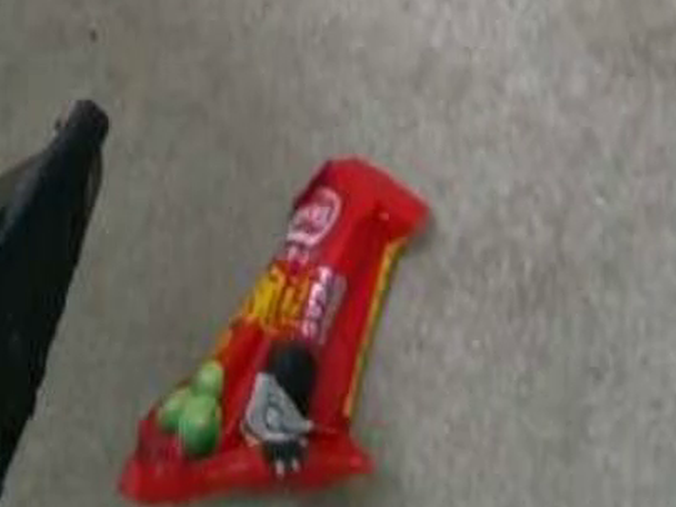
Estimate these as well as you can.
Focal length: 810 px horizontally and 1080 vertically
(1) Please compute the straight-line distance between the surface at (276, 272) and the surface at (580, 259).
Solution: They're about 6.4 centimeters apart.
(2) Please compute the straight-line distance between the surface at (124, 372) and the surface at (137, 289).
Solution: They're about 1.4 centimeters apart.
(3) Please compute the straight-line distance between the surface at (69, 474) and the surface at (291, 274).
Solution: They're about 5.3 centimeters apart.
(4) What's the camera depth reading for the surface at (124, 372)?
Solution: I'd say 17.4 centimeters.
(5) What's the range from the camera to the surface at (137, 289)?
Solution: 17.9 centimeters or so.
(6) Find the distance between the surface at (580, 259) and the camera.
Solution: Approximately 16.8 centimeters.
(7) how far away is the surface at (291, 274) from the camera in this shot
Solution: Somewhere near 17.4 centimeters.
